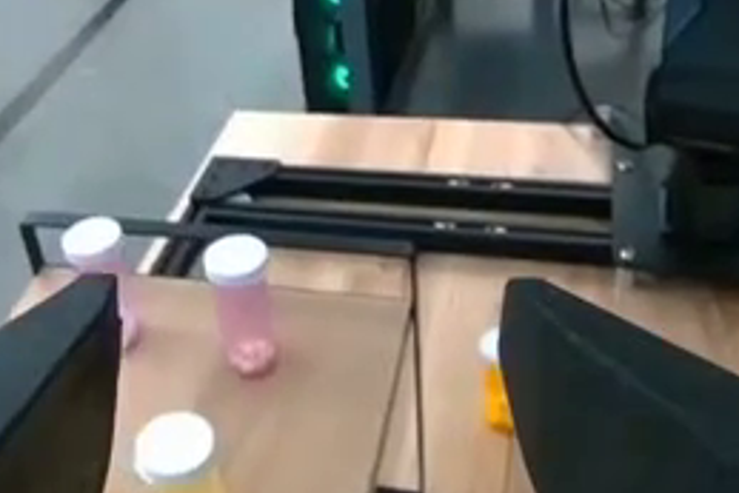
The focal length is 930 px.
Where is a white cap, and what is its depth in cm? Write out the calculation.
Pixel: (172, 448)
Endpoints: (135, 447), (212, 447)
Apparent size = 212 - 135 = 77 px
True size ≈ 2.5 cm
Distance from the camera = focal length * true size / apparent size = 930 * 2.5 / 77 = 30.2 cm
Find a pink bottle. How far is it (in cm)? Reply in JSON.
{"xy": [235, 257], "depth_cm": 38.0}
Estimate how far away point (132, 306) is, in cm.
43.7
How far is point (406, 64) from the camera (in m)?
2.337
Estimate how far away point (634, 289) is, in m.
0.610
